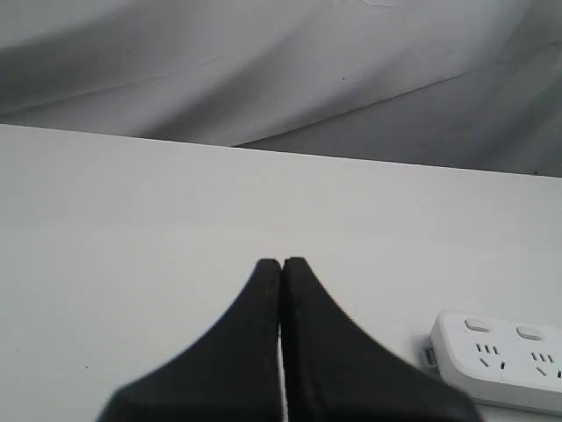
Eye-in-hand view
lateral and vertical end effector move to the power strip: Right by 6.4 inches, down by 6.2 inches
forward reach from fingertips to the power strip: 6.3 inches
